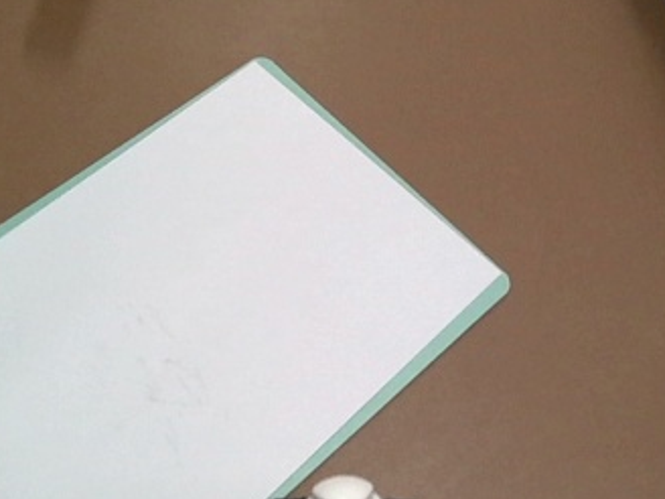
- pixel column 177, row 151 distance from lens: 480 millimetres
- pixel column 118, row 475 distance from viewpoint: 388 millimetres
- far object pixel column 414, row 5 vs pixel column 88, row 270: Pixel column 414, row 5
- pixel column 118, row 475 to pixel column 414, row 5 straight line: 353 millimetres
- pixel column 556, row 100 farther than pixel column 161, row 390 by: 90 millimetres
